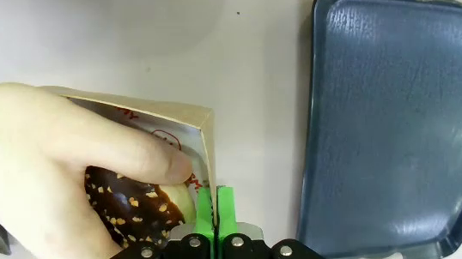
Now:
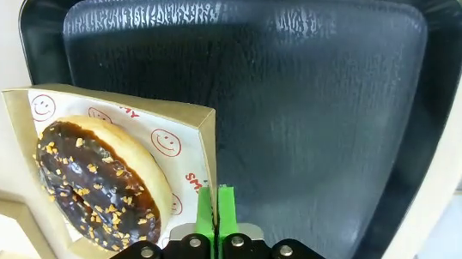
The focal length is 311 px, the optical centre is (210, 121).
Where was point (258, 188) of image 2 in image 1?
[426, 141]
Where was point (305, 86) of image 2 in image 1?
[461, 66]
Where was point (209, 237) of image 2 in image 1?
on the gripper
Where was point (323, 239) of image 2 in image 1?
[452, 184]
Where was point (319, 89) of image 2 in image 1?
out of view
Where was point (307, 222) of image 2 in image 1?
[447, 168]
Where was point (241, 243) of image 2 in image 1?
on the gripper
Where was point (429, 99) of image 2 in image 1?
out of view
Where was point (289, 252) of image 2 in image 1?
on the gripper
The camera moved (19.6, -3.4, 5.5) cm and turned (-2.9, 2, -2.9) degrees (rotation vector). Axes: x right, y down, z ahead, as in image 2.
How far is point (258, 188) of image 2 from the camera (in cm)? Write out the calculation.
Same point in image 1: (426, 141)
Lens distortion: too large to triangulate
Depth ~ 24.8 cm
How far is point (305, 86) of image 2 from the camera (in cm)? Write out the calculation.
Same point in image 1: (461, 66)
Lens distortion: too large to triangulate
Depth ~ 19.9 cm
